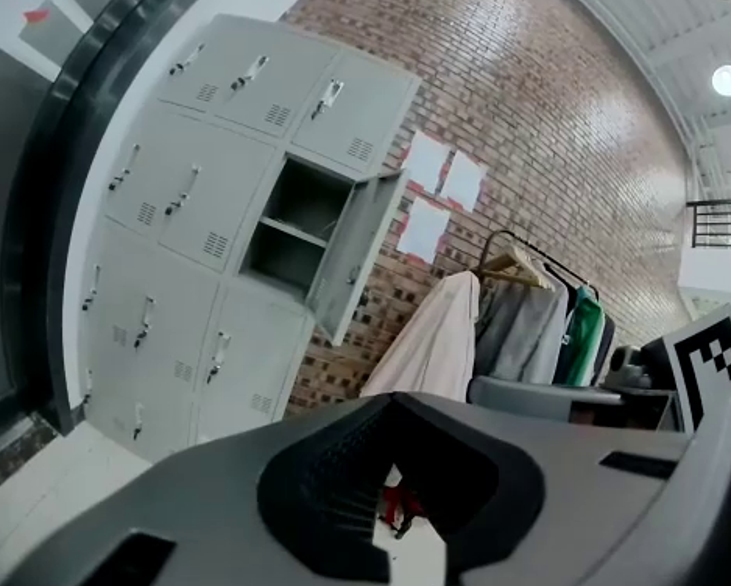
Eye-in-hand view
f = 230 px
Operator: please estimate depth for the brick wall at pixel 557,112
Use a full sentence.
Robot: Seen from the camera, the brick wall at pixel 557,112 lies at a depth of 1121 mm.
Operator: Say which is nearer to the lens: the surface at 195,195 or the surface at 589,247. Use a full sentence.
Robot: In this photo, of the surface at 195,195 and the surface at 589,247, the one closer to the camera is the surface at 195,195.
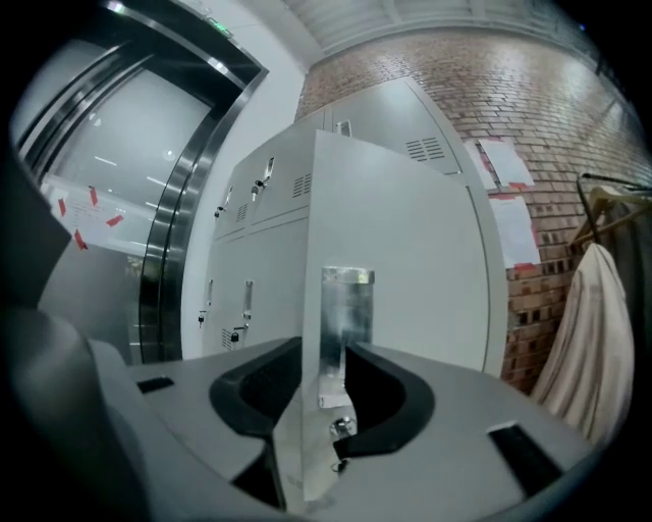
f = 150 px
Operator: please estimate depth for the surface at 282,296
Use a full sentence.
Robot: Seen from the camera, the surface at 282,296 lies at a depth of 331 mm.
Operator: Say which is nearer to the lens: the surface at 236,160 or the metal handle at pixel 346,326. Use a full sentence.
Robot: In this photo, of the surface at 236,160 and the metal handle at pixel 346,326, the one closer to the camera is the metal handle at pixel 346,326.
